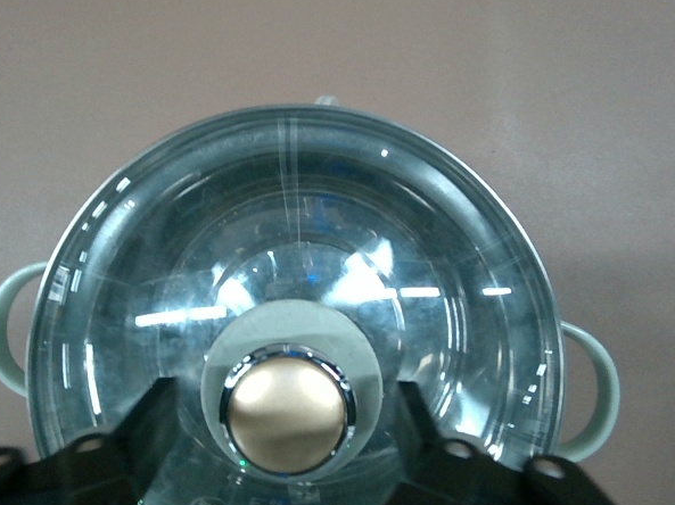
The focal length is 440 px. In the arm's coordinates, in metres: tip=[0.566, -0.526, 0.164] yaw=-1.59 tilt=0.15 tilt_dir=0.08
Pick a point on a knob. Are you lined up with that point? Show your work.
Knob: at (287, 408)
Going straight down, the gripper lands at: (286, 410)
Offset right in the image ≈ 0.003 m
Offset up in the image ≈ 0.008 m
Image right, in the arm's axes = (cos(yaw), sin(yaw)) = (cos(-1.59), sin(-1.59)) = (-0.019, -1.000)
Image up, in the arm's axes = (-sin(yaw), cos(yaw)) = (1.000, -0.019)
Move = offset right × image right + offset up × image up = 0.003 × (-0.019, -1.000) + 0.008 × (1.000, -0.019) = (0.008, -0.003) m
New position = tip + move = (0.566, -0.526) + (0.008, -0.003) = (0.574, -0.529) m
Length of the move = √(0.008² + (-0.003)²) = 0.009 m
Lined up (within 0.02 m)? 0.009 < 0.02, so yes
